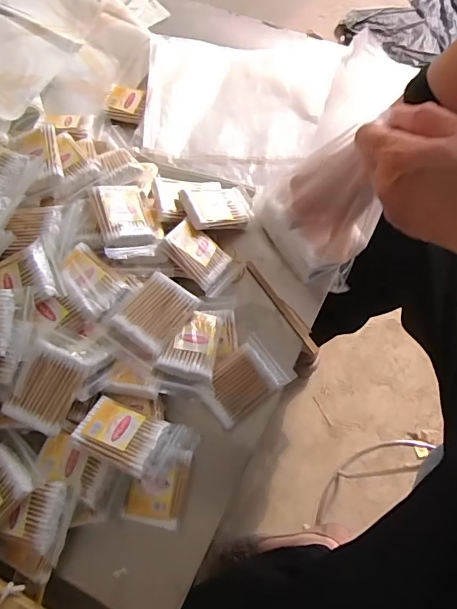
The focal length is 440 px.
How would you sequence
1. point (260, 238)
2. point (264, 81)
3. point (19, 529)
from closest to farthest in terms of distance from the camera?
point (19, 529) → point (260, 238) → point (264, 81)

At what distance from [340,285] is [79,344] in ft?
0.922

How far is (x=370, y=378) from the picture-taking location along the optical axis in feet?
2.949

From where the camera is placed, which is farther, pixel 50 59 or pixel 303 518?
pixel 303 518

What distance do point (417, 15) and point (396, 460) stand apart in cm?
117.3

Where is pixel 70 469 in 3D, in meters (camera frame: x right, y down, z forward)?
(-0.142, 0.149, 0.400)

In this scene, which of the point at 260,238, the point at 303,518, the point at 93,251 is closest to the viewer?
the point at 93,251

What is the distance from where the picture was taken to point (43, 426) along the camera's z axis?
0.391 metres

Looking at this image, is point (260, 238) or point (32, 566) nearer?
point (32, 566)

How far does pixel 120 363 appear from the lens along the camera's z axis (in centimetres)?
42.5

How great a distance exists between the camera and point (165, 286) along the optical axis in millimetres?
447

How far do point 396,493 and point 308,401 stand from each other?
8.78 inches

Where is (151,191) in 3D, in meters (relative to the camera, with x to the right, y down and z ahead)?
(-0.091, -0.133, 0.525)

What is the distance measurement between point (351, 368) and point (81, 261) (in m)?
0.636

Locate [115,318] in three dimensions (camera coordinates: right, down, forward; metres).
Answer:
(-0.108, 0.013, 0.426)

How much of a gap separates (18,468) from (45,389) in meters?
0.070

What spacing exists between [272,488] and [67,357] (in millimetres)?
558

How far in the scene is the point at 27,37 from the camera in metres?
0.616

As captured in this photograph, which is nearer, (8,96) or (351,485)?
(8,96)

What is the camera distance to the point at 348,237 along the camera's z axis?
458mm

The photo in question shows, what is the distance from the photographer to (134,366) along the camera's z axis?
424mm

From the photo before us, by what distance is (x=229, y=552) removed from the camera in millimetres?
753

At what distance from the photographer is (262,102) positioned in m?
0.601
